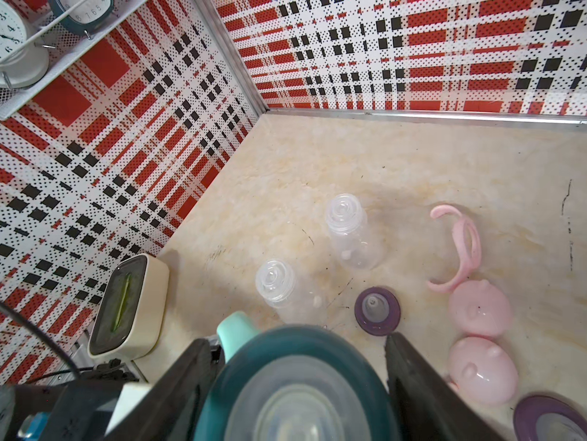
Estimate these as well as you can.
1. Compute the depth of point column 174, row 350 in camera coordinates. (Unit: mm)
493 millimetres
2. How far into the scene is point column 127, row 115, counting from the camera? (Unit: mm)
583 millimetres
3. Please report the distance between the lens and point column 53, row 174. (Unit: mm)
509 millimetres
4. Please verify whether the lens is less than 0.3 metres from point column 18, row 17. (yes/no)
no
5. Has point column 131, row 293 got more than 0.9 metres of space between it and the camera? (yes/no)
no
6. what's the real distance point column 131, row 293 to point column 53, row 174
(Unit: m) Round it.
0.28 metres
